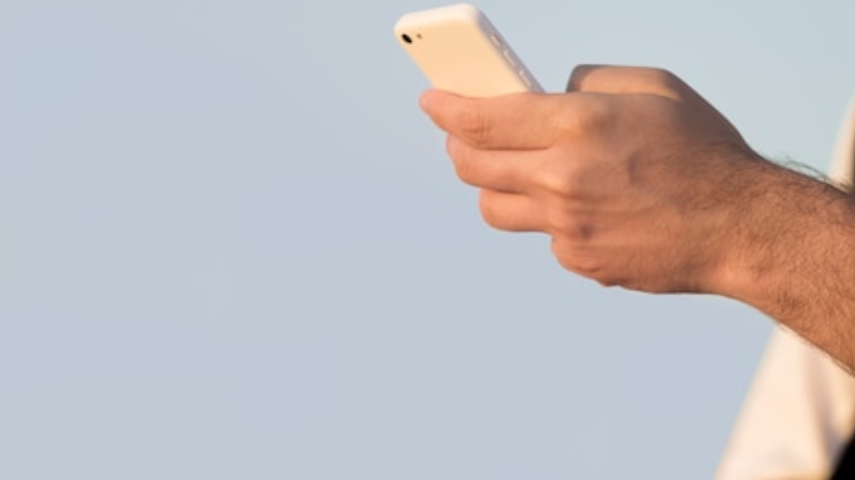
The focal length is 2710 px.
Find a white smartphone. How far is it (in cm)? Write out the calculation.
Position in the image: (464, 52)
Edges: (399, 19), (541, 91)
Apparent size = √((541 - 399)² + (91 - 19)²) = 159 px
Physical size ≈ 5.4 cm
Distance from the camera = focal length × physical size / apparent size = 2710 × 5.4 / 159 = 92.0 cm
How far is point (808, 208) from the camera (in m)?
0.907
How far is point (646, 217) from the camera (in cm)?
90.1
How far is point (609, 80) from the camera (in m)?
0.919
